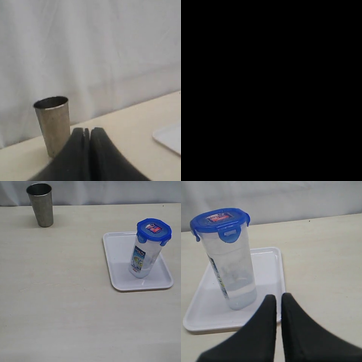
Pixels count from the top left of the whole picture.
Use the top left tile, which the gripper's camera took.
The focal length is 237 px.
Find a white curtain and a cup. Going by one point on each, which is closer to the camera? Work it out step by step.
White curtain: at (83, 45), depth ≈ 73.7 cm
Cup: at (53, 125), depth ≈ 56.5 cm
Depths: 56.5 < 73.7
Closer: cup
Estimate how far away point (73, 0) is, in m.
0.688
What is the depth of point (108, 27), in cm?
76.2
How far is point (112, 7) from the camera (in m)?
0.749
